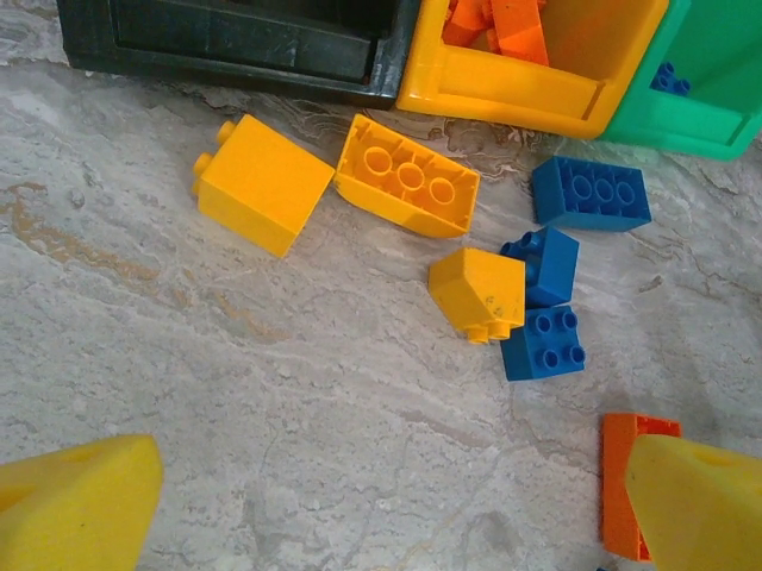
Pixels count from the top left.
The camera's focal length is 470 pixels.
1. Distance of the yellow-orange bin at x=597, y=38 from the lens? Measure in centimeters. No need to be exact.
around 24 cm
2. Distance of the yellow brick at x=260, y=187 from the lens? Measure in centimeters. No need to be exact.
around 17 cm
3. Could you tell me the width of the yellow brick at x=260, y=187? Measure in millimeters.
around 39 mm
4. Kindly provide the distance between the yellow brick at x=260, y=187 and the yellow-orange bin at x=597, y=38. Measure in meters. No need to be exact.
around 0.19 m
